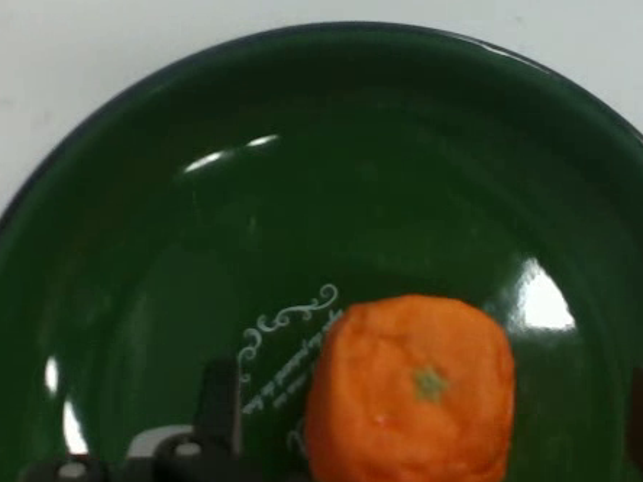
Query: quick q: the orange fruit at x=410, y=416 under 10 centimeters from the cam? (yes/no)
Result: no
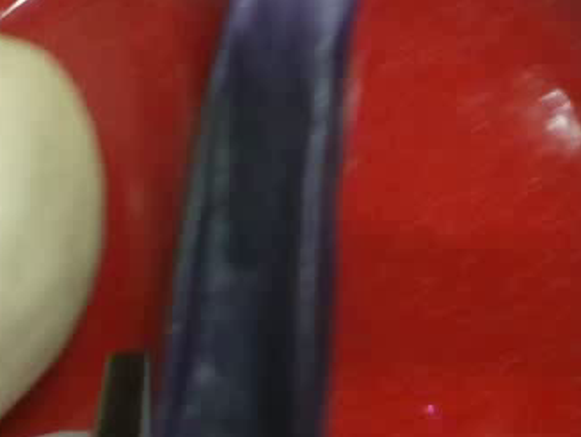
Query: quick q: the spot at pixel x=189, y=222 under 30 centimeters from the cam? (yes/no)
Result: yes
